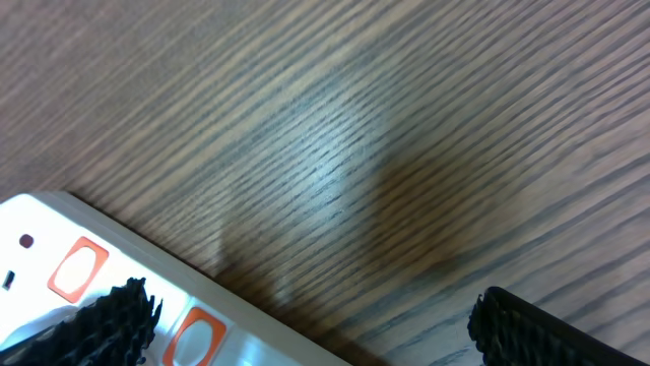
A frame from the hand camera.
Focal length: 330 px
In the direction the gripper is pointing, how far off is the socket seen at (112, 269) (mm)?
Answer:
29 mm.
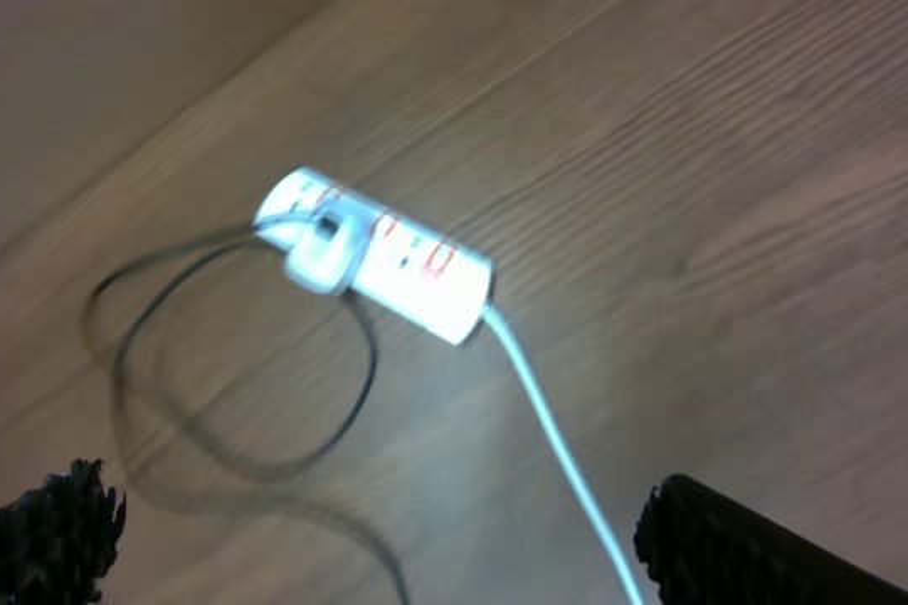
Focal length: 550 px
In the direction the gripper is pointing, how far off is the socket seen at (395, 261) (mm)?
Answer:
334 mm.
